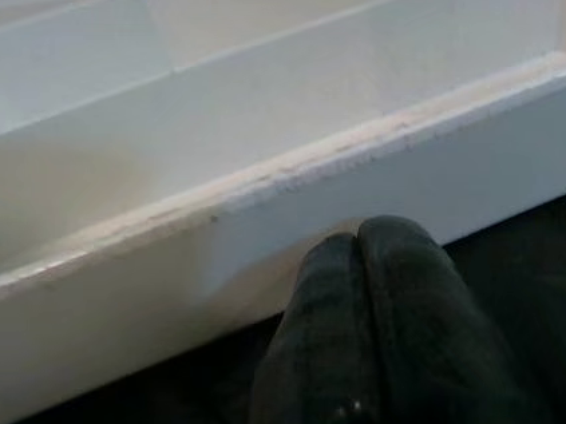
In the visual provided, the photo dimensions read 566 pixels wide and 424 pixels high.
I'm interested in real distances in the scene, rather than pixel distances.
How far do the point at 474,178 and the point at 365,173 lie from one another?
2.4 centimetres

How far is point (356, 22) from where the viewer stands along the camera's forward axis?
117 millimetres

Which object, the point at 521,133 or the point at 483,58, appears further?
the point at 483,58

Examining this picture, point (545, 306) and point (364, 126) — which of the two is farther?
point (364, 126)

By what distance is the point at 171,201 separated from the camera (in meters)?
0.14

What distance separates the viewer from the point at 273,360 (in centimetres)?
6.4

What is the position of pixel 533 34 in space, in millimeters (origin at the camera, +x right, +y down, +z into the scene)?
(67, -48, 140)

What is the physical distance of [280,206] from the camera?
0.273 ft

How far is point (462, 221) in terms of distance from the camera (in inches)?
4.07

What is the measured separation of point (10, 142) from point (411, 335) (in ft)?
0.32

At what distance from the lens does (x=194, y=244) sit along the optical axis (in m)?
0.08

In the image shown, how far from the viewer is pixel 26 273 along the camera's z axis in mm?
76

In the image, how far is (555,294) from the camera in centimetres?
9.6

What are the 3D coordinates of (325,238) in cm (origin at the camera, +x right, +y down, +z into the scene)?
(0.7, 0.4, 9.0)

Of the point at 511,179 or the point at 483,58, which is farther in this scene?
the point at 483,58

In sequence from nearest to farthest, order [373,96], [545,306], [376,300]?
[376,300]
[545,306]
[373,96]

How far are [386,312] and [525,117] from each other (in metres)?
0.04

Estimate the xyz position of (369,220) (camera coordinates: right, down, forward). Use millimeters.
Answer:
(15, 1, 91)

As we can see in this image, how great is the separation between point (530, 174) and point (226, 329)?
6.5 cm

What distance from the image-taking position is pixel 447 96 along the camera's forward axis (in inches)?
5.58

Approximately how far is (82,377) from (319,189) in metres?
0.06

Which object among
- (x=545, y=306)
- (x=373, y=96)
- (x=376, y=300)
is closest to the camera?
(x=376, y=300)

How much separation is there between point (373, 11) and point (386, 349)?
7.9cm
